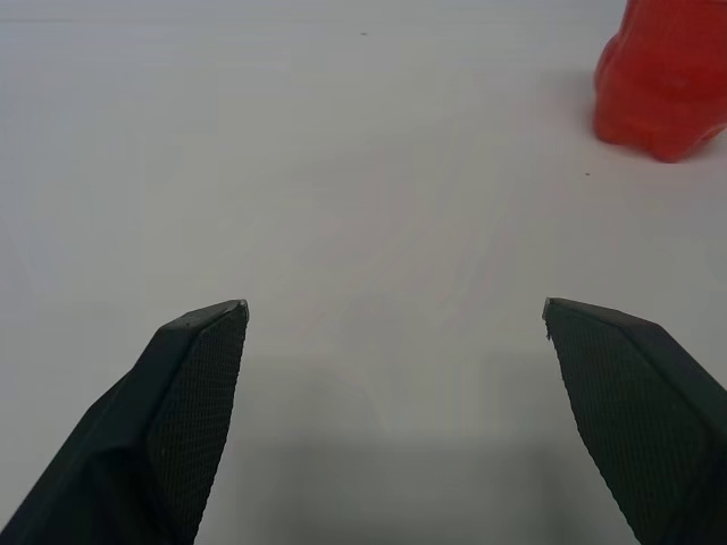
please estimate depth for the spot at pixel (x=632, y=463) About 71 millimetres.
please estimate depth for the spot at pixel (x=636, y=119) About 193 millimetres.
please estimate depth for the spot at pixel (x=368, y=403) About 132 millimetres.
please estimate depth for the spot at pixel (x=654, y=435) About 66 millimetres.
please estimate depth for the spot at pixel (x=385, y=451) About 121 millimetres.
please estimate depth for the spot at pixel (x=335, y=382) About 135 millimetres.
